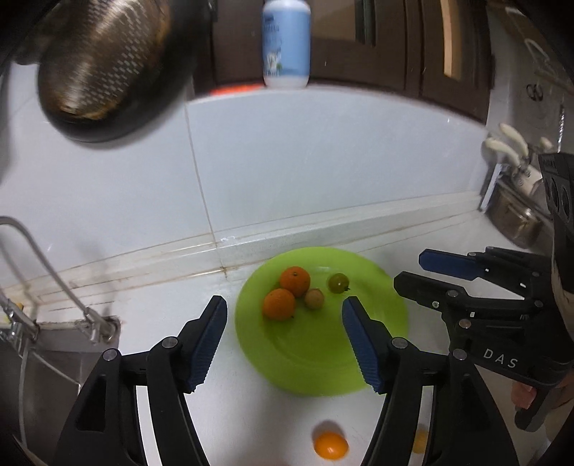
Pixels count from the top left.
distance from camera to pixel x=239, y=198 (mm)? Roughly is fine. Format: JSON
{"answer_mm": 288}
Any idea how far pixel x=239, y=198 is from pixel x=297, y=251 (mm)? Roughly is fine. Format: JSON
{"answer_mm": 118}
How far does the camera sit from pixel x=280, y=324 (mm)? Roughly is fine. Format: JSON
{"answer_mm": 258}
